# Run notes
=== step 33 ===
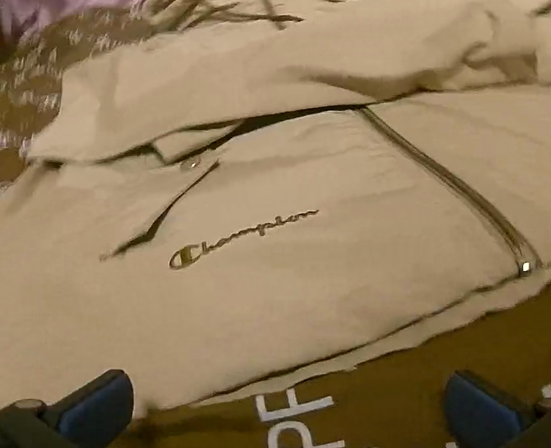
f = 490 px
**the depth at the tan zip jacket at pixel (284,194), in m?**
0.255 metres

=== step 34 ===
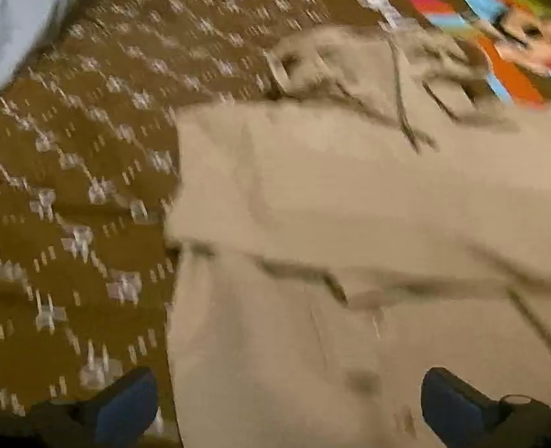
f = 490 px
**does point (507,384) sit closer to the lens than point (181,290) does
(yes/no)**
Yes

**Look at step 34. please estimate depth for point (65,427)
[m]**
0.084 metres

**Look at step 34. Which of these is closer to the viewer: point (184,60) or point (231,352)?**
Point (231,352)

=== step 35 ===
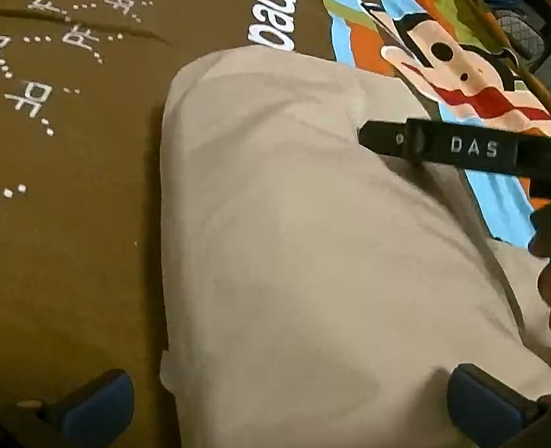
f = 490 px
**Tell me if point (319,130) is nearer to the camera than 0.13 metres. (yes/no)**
No

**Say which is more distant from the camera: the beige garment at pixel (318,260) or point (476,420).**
The beige garment at pixel (318,260)

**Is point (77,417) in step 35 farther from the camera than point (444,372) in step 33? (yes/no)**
No

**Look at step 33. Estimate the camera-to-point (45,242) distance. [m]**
0.279 metres

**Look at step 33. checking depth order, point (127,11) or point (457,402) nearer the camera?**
Point (457,402)

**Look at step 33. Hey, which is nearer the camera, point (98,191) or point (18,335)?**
Point (18,335)

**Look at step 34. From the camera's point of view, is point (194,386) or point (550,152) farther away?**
Point (550,152)

